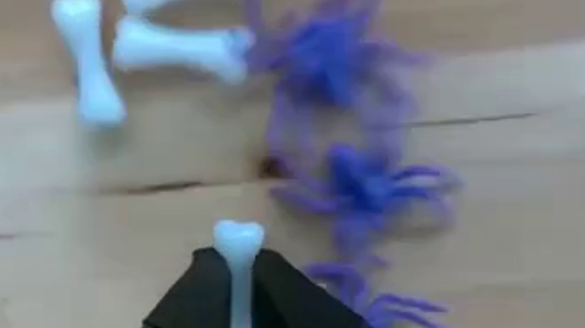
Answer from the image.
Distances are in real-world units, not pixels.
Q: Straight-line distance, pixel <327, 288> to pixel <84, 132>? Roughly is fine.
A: roughly 55 millimetres
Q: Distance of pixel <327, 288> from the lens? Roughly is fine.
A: roughly 110 millimetres
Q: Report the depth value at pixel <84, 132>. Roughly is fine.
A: roughly 104 millimetres
